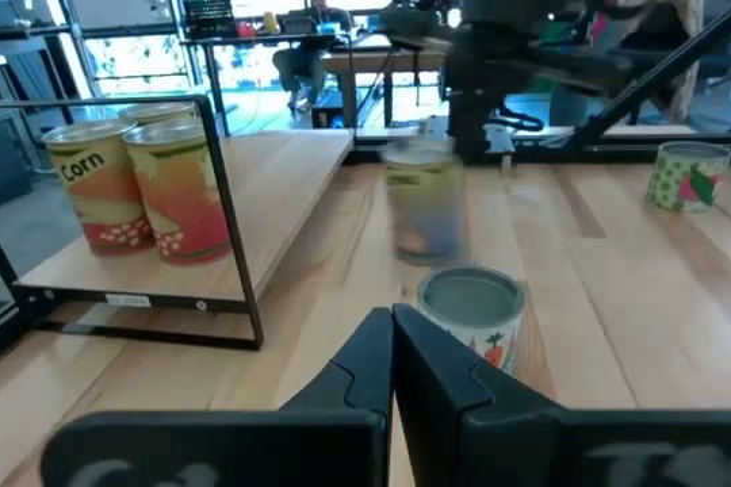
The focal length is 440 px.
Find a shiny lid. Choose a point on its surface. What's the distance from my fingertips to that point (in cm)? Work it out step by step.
Where the fingertips would meet: pixel (388, 324), depth ≈ 11.0 cm
Shiny lid: pixel (90, 130), depth ≈ 33.3 cm
Forward = object depth − fingertip depth = 33.3 − 11.0 = 22.3 cm
Right of the fingertips ≈ -20.8 cm
Down from the fingertips ≈ -10.9 cm
Distance = √(forward² + right² + down²) = √(22.3² + (-20.8)² + (-10.9)²) = 32.4 cm
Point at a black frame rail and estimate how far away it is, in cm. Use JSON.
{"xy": [38, 299], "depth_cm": 36.0}
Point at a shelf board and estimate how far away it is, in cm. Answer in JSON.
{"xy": [282, 163], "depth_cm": 54.8}
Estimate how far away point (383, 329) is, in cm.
9.0
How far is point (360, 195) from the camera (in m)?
0.56
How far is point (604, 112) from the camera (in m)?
0.58
